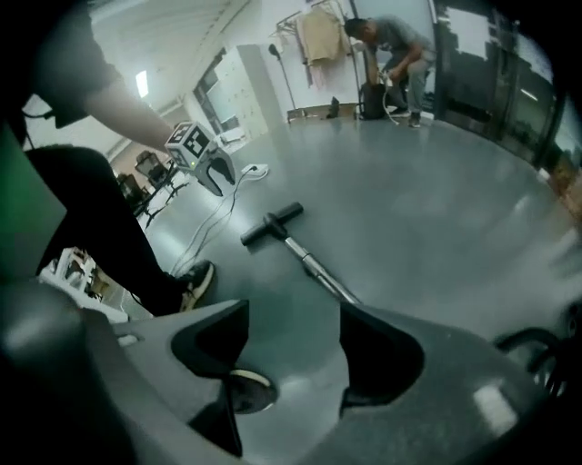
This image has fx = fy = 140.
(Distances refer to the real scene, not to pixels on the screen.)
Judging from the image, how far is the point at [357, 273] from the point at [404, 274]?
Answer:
13.4 centimeters.
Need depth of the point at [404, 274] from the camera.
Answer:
31.0 centimeters.
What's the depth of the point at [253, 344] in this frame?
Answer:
31.5 centimeters.
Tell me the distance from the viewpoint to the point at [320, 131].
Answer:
113.8 centimeters.
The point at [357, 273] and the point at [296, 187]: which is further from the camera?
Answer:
The point at [296, 187].
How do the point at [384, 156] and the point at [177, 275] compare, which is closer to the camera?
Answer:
The point at [177, 275].
